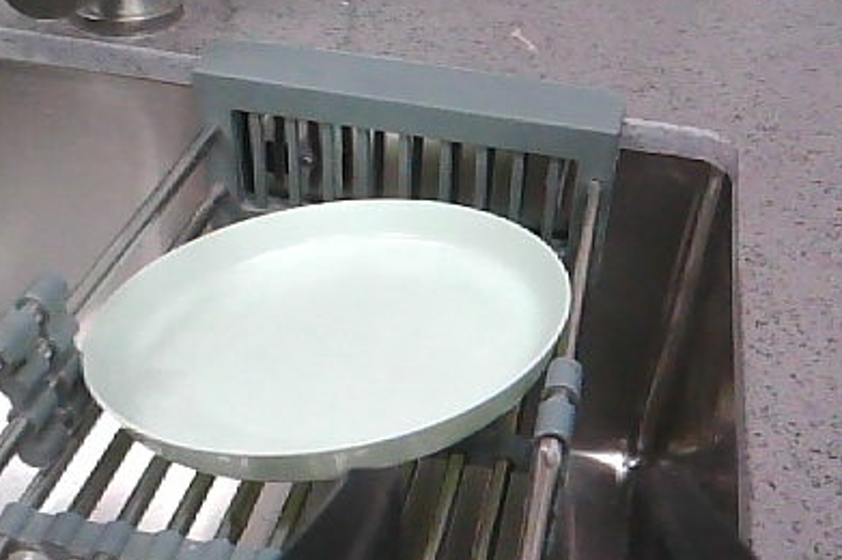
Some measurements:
Input: Side offset from my fingertips to the plate @ (x=326, y=326) in cm?
Output: left by 8
Input: Guess how far the plate @ (x=326, y=326) is from the lens. Give it in cm.
Output: 43
